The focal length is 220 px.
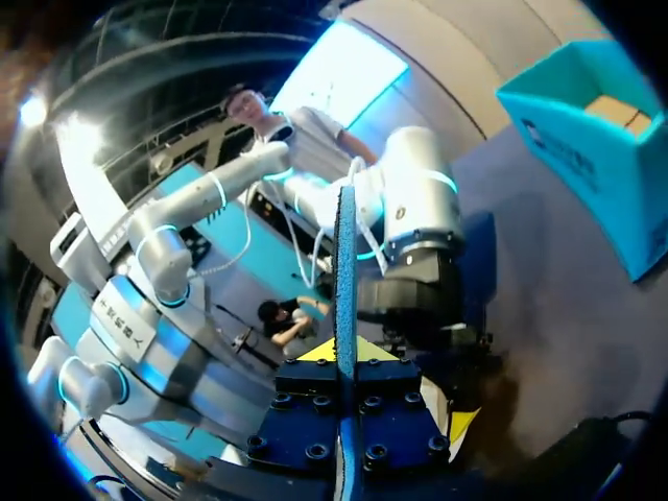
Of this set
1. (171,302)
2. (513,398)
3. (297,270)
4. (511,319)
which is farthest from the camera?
(297,270)

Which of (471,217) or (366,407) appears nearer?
(366,407)

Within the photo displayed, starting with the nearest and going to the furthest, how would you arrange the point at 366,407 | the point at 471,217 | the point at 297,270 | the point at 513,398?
the point at 366,407, the point at 513,398, the point at 471,217, the point at 297,270

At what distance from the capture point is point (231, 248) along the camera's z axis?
226.2 centimetres

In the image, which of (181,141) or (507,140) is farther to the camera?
(181,141)

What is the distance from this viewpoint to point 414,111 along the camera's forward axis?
130.8 centimetres

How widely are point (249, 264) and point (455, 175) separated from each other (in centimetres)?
232.2

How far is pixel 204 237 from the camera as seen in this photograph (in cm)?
212.9

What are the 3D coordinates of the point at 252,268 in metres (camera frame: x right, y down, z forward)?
(-1.103, 0.138, 2.340)

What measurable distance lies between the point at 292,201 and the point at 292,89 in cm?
141.8

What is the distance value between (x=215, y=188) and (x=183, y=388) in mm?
606

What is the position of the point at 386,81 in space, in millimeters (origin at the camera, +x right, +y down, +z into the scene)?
(263, -1212, 1155)

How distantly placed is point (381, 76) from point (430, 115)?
0.46 m

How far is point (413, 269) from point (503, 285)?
138 millimetres

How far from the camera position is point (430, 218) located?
208 millimetres

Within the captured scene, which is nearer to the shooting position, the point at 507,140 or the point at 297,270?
the point at 507,140

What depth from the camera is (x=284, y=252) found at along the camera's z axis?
2.68 meters

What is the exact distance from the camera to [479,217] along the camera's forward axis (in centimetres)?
34.7

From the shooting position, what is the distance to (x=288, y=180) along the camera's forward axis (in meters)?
0.54

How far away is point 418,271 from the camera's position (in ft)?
0.65

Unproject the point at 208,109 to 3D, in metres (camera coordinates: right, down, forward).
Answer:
(-3.797, -3.989, 4.020)

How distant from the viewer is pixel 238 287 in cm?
215.8

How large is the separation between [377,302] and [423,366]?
0.521ft
